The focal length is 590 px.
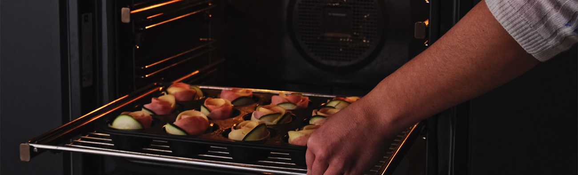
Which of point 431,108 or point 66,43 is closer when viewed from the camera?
point 431,108

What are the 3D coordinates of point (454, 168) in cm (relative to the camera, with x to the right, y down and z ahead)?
(34, 17, 122)

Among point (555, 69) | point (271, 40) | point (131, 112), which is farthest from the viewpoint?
point (271, 40)

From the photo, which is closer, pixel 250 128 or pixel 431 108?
pixel 431 108

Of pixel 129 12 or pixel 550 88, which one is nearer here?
pixel 550 88

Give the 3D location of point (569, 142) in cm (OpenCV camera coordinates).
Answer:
(55, 11, 114)

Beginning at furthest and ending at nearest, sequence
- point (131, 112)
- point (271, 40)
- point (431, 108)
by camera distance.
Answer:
1. point (271, 40)
2. point (131, 112)
3. point (431, 108)

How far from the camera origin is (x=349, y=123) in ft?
3.05

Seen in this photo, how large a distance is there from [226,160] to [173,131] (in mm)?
133

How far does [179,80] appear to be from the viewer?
5.70 feet

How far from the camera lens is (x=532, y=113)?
1159 millimetres

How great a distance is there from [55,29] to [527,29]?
1058 mm

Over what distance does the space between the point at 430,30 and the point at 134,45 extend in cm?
75

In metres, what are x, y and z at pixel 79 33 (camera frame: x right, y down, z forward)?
(-0.49, -0.13, 1.38)

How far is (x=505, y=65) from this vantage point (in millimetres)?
794

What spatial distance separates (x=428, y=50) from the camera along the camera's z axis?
850 mm

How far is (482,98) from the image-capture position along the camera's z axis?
118 cm

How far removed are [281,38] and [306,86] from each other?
161 mm

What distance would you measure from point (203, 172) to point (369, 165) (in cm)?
51

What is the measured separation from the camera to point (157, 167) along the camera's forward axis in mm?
1386

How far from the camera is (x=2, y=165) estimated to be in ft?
4.87

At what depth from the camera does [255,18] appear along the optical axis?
1.72 m

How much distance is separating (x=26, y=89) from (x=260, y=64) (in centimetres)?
65
